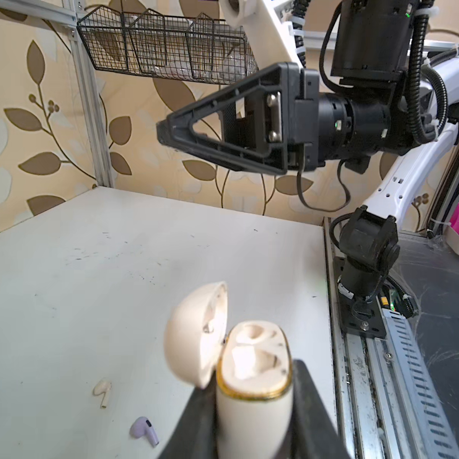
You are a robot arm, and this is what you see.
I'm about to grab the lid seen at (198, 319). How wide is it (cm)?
1.8 centimeters
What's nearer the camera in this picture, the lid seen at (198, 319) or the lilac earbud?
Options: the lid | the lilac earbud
the lid
